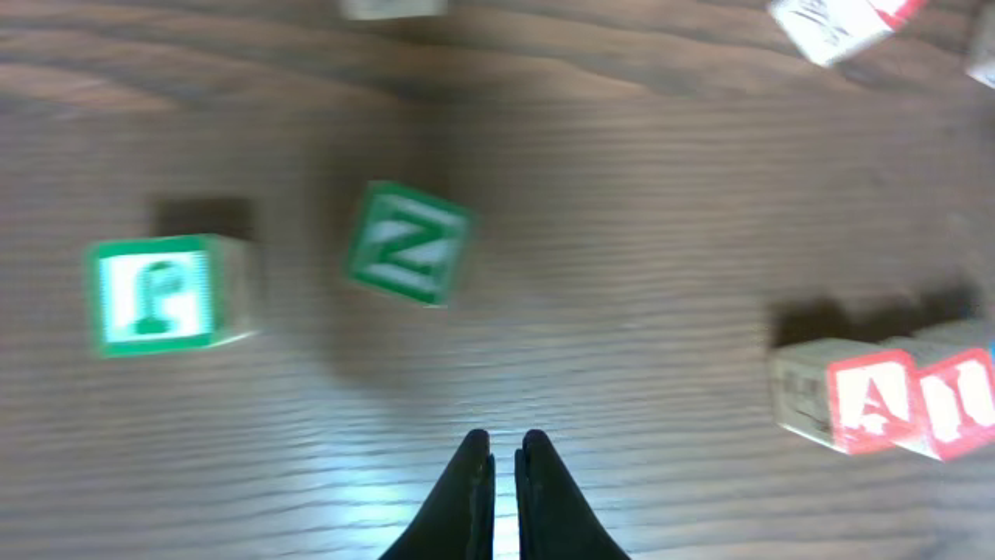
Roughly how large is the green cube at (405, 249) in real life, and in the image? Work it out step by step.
Actual size ≈ 2.9 cm
Edge pixels: (391, 293), (424, 194)
Size in pixels = √((424 − 391)² + (293 − 194)²) = 104 px
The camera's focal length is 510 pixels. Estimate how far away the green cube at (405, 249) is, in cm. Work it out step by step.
Distance from the camera = focal length × actual size ÷ size in pixels = 510 × 2.9 ÷ 104 = 14.2 cm
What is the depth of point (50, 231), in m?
0.155
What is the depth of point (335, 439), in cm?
16.7
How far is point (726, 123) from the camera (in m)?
0.188
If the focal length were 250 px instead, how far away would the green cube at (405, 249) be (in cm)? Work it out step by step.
Distance from the camera = focal length × actual size ÷ size in pixels = 250 × 2.9 ÷ 104 = 7.0 cm
